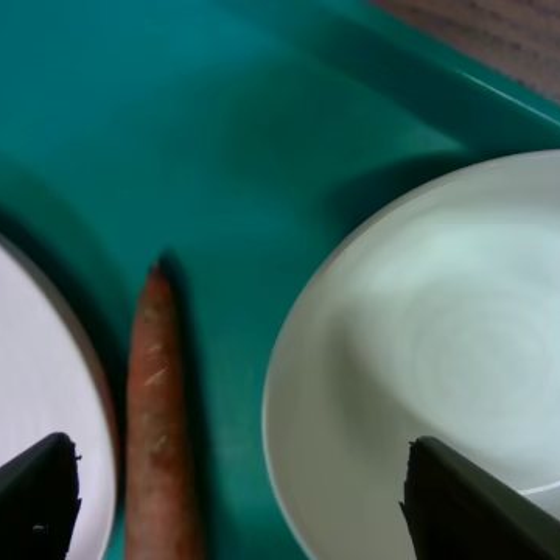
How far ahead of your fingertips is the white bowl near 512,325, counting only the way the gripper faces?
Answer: 52 millimetres.
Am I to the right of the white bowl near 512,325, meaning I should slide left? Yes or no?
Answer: No.
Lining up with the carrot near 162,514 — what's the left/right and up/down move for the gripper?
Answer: Left: 24 millimetres, down: 62 millimetres.
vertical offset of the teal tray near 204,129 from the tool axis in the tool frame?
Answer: Up: 49 millimetres.
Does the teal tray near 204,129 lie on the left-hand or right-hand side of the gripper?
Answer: Left.
